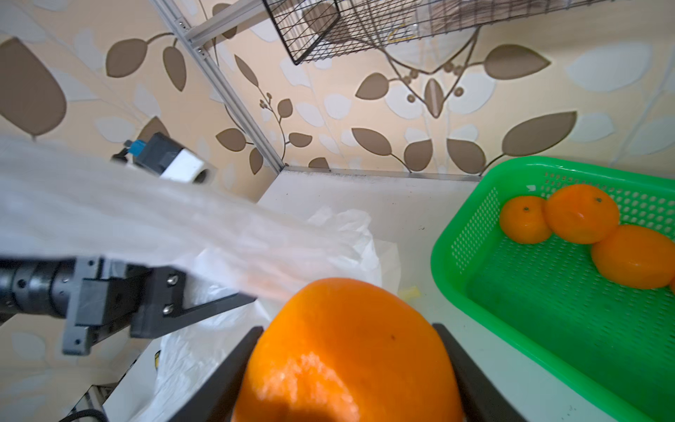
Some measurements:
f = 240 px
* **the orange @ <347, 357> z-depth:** 0.060 meters.
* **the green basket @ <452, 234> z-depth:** 0.361 meters.
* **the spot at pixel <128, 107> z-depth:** 0.565 meters.
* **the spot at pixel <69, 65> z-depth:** 0.487 meters.
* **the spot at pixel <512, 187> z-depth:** 0.399 meters.
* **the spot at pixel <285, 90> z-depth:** 0.605 meters.
